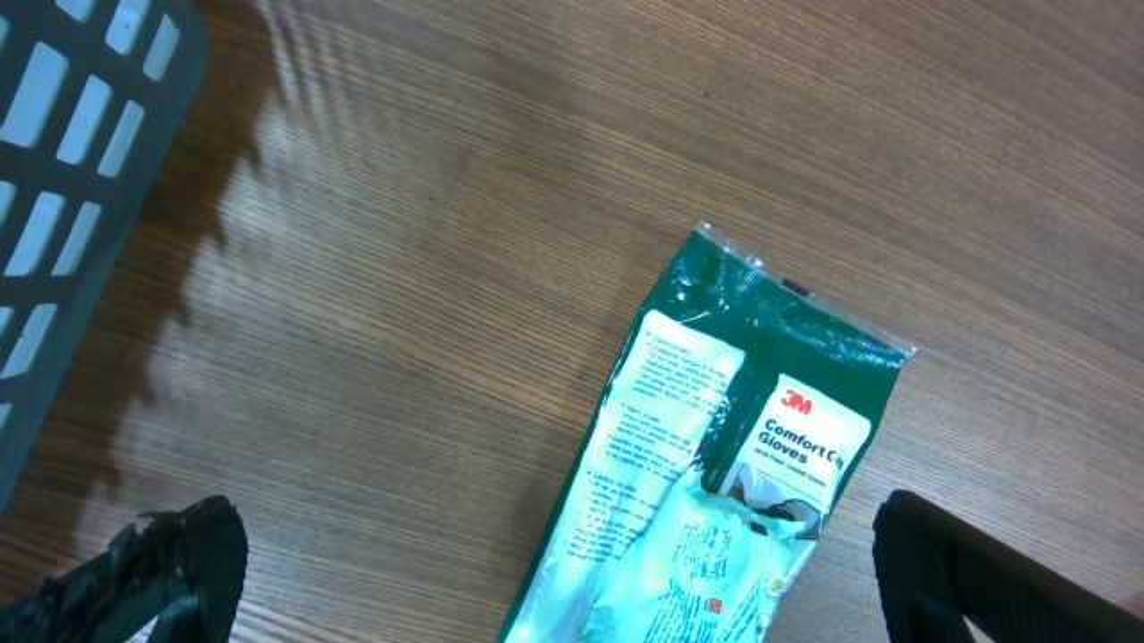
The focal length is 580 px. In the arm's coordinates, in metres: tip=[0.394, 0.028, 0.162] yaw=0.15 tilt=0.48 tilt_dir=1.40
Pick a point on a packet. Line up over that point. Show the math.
Packet: at (748, 390)
Where the gripper would land: (509, 394)
Gap right in the image ~ 0.111 m
Gap up in the image ~ 0.002 m
Image right, in the arm's axes = (cos(yaw), sin(yaw)) = (cos(0.15), sin(0.15)) = (0.989, 0.149)
Image up, in the arm's axes = (-sin(yaw), cos(yaw)) = (-0.149, 0.989)
Move = gap right * image right + gap up * image up = 0.111 * (0.989, 0.149) + 0.002 * (-0.149, 0.989) = (0.109, 0.019) m
New position = tip + move = (0.394, 0.028) + (0.109, 0.019) = (0.503, 0.047) m
Length of the move = sqrt(0.109**2 + 0.019**2) = 0.111 m
Lined up before the move (within 0.02 m)? 0.111 >= 0.02, so no
